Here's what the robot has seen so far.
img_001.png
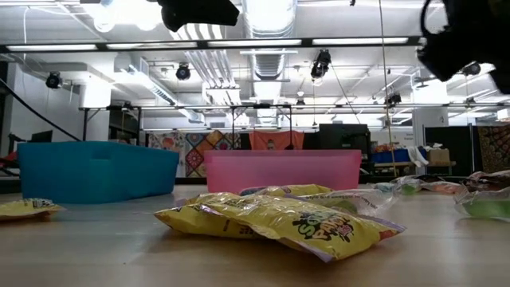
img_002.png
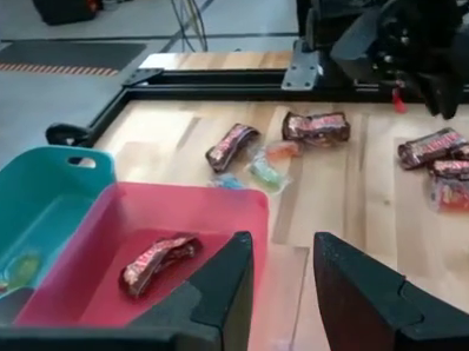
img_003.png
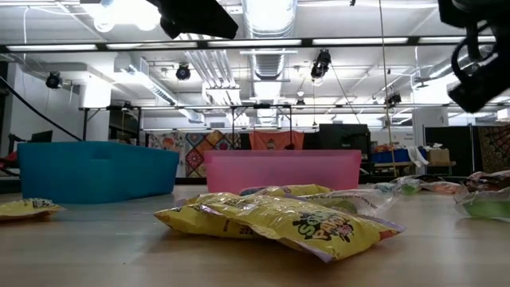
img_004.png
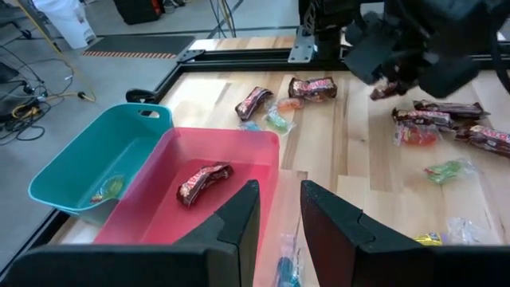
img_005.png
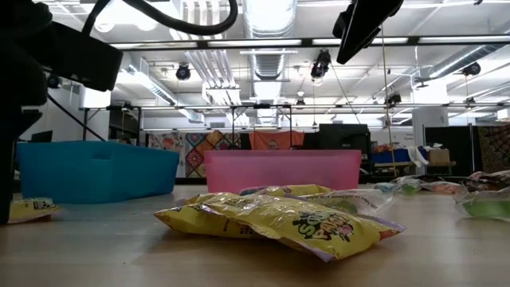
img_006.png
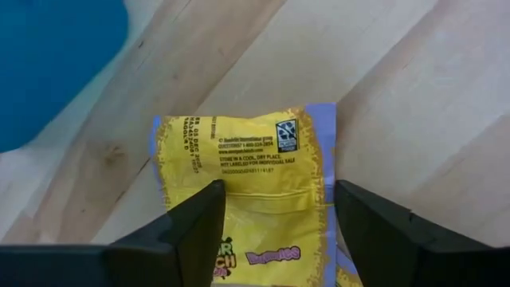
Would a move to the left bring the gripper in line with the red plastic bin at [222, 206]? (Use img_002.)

yes

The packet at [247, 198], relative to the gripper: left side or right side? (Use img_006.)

left

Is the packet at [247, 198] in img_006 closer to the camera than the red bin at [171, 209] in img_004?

yes

